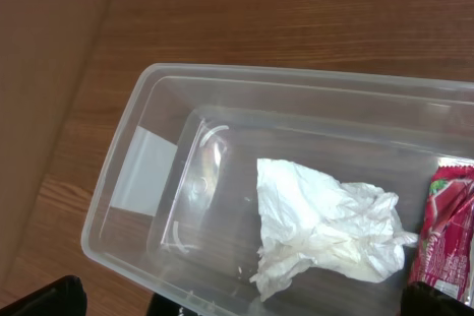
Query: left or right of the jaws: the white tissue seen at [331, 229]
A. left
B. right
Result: B.
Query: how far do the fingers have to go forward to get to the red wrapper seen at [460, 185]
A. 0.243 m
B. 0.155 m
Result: B.
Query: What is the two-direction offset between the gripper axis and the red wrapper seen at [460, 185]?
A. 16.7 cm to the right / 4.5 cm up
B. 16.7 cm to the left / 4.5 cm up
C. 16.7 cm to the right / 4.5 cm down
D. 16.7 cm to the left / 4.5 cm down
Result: C.
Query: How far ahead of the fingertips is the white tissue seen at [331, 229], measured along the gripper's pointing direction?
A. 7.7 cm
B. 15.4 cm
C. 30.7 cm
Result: B.
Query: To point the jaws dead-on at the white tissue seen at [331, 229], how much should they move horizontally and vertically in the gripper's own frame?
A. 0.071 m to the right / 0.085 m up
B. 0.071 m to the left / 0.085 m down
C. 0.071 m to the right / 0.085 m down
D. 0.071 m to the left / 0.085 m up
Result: C.
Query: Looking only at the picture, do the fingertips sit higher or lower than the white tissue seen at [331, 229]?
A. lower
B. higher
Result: A.
